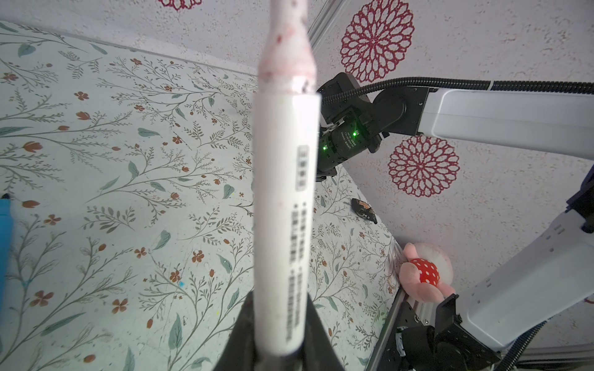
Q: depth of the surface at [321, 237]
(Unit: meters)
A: About 0.450 m from the camera.
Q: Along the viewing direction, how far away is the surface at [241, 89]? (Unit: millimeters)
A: Around 590 mm.
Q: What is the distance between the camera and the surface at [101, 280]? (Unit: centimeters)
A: Roughly 22.4 cm from the viewpoint.
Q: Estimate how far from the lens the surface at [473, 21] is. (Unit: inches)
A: Depth: 18.8 in.
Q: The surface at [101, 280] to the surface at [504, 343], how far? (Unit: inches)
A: About 20.3 in.
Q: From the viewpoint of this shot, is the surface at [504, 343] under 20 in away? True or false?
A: True
